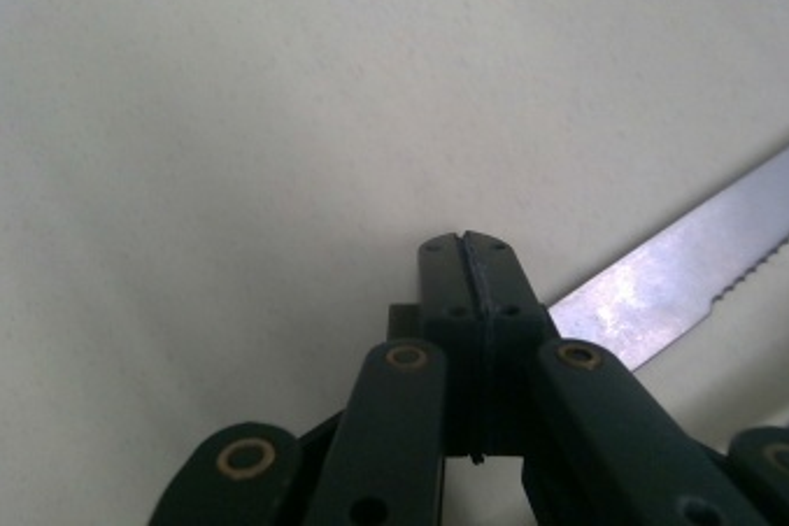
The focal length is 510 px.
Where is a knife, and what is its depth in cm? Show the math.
Pixel: (648, 299)
Endpoints: (724, 190), (769, 255)
Size in the image = √((769 − 724)² + (255 − 190)²) = 79 px
Actual size ≈ 1.7 cm
Depth = focal length × actual size ÷ size in the image = 510 × 1.7 ÷ 79 = 11.0 cm
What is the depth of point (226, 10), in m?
0.121
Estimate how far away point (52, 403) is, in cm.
12.1
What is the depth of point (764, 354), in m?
0.109
